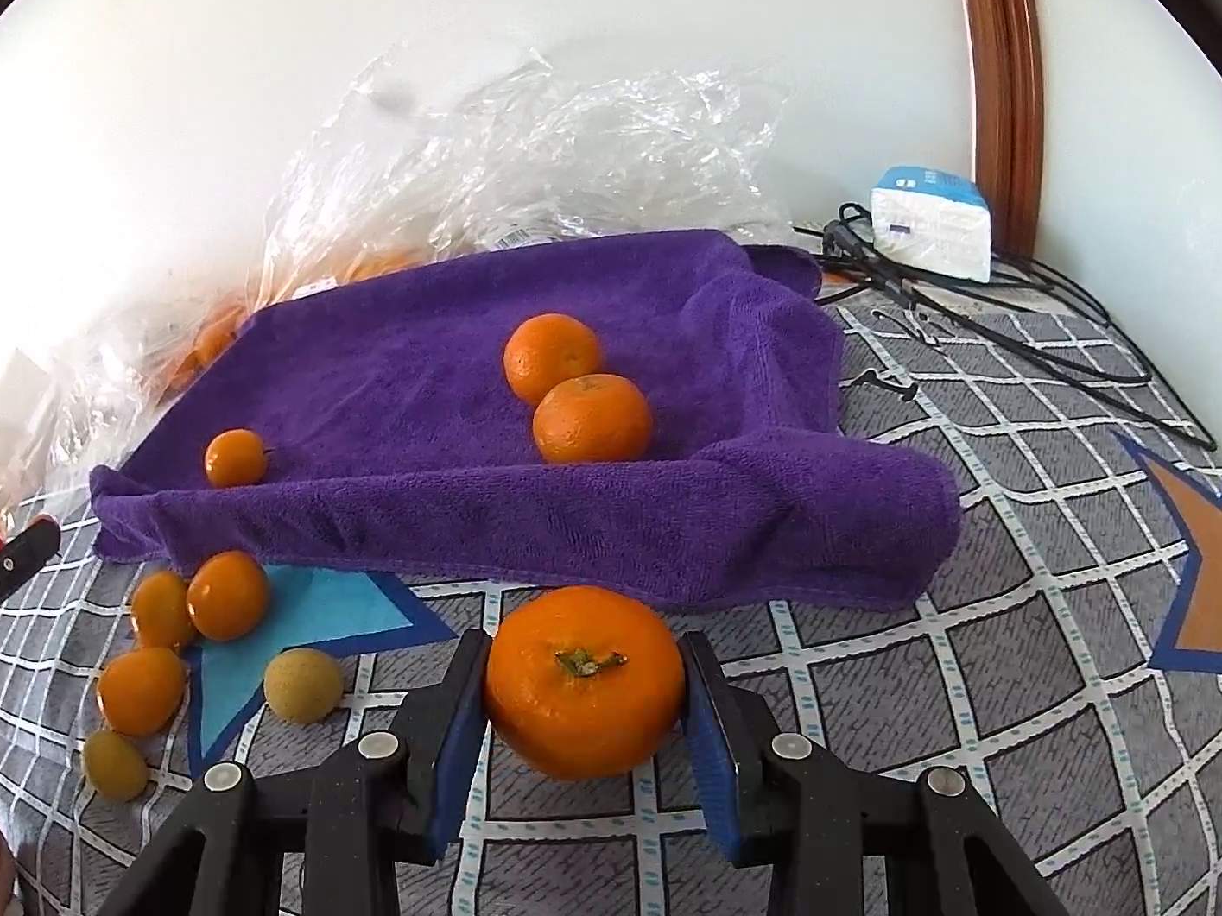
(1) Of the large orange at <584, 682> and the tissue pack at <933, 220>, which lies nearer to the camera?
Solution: large orange
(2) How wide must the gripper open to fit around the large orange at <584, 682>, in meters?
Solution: 0.038
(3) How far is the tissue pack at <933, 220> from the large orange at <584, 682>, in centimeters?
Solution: 36.7
